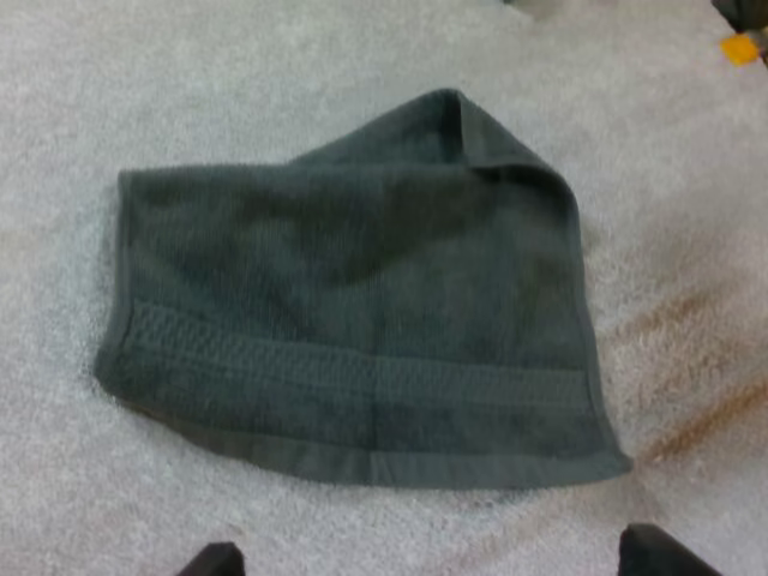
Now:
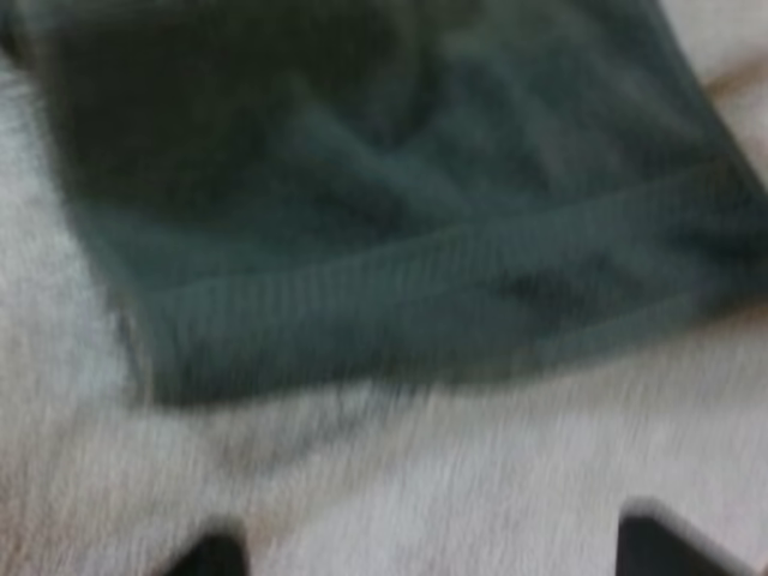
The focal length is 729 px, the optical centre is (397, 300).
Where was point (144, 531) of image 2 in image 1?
out of view
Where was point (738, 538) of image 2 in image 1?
out of view
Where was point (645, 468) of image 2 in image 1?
out of view
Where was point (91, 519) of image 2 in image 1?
out of view
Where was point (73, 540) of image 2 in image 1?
out of view
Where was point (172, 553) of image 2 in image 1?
out of view
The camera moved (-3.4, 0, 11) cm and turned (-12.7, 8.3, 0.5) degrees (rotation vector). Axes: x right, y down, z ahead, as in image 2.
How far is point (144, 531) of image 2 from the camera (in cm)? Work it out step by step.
In image 1: out of view, so can't triangulate
Depth by eye: about 21.7 cm
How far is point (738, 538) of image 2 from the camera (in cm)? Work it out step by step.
In image 1: out of view, so can't triangulate
Depth by eye: about 30.4 cm
